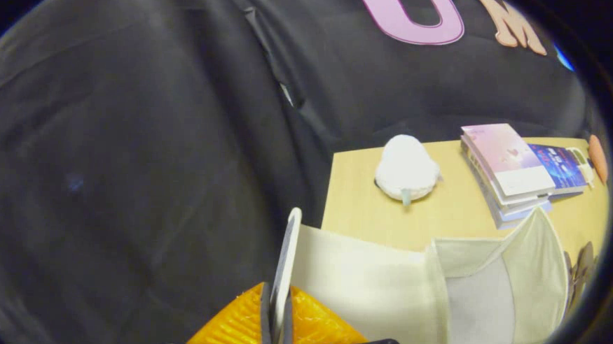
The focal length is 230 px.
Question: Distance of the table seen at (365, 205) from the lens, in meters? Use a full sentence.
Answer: The table seen at (365, 205) lies at roughly 0.528 meters from the camera.

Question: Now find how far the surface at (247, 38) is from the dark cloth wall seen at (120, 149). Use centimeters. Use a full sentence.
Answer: Going straight from the dark cloth wall seen at (120, 149) to the surface at (247, 38) covers 45.8 centimeters.

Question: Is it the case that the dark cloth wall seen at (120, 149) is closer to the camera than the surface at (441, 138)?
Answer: yep

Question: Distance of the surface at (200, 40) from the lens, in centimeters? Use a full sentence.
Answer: Along the camera's viewing axis, the surface at (200, 40) is 37.2 centimeters out.

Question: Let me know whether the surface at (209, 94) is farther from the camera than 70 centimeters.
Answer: nope

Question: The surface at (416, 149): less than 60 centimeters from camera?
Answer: yep

